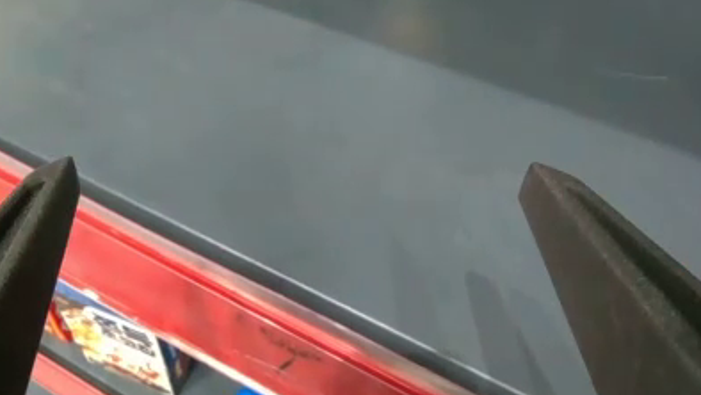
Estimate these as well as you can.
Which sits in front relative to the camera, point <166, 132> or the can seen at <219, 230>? not in view
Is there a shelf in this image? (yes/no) yes
